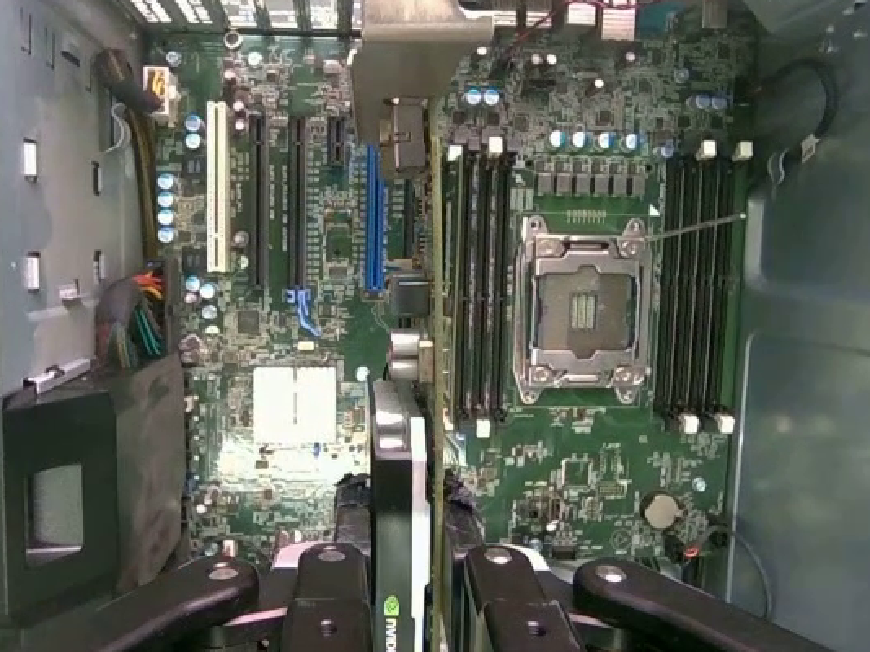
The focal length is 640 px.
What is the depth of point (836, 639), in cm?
28.9
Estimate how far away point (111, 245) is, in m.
0.295
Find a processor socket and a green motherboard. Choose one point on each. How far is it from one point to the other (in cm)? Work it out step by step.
Processor socket: pixel (580, 286), depth ≈ 35.0 cm
Green motherboard: pixel (595, 118), depth ≈ 34.4 cm
Offset across the image ≈ 9.1 cm
Depth offset = 35.0 - 34.4 = 0.6 cm
Distance = √(offset across the image² + depth offset²) = √(9.1² + 0.6²) = 9.1 cm
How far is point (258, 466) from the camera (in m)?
0.351
